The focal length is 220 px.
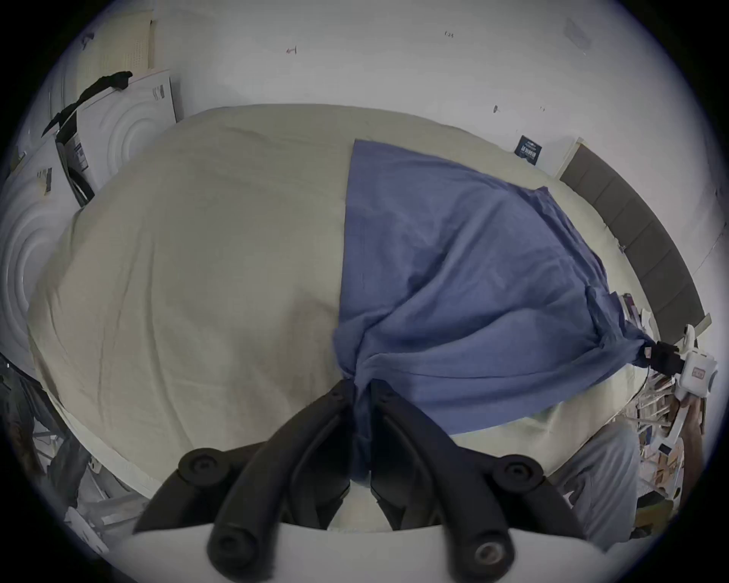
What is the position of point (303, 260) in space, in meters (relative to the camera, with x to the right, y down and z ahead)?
(-0.058, -0.030, 0.197)

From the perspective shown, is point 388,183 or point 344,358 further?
point 388,183

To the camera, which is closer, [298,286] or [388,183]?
[298,286]

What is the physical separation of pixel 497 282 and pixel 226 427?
0.296 metres

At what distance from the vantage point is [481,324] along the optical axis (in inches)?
7.31

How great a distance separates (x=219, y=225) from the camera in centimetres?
20.5

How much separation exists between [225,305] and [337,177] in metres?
0.228

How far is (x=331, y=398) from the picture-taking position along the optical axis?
0.087 metres

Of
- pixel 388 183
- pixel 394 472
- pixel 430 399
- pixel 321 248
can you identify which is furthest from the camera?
pixel 388 183

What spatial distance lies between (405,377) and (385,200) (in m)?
0.213

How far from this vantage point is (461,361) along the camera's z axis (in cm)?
16.1

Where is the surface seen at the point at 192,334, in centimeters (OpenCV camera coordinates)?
(-14.9, 3.6, 14.5)

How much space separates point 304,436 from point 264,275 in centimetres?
15.5

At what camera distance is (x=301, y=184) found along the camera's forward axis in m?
0.261

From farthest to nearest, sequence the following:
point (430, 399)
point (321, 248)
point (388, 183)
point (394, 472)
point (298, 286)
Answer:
point (388, 183)
point (321, 248)
point (298, 286)
point (430, 399)
point (394, 472)

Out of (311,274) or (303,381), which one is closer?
(303,381)

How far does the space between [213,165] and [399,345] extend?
1.356 feet

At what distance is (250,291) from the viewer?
0.567 feet

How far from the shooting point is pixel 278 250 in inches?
7.81

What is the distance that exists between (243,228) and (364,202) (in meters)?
0.149

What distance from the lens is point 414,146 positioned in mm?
423

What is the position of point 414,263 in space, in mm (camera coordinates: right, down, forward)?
(49, -29, 211)

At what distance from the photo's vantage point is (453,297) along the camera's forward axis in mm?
195
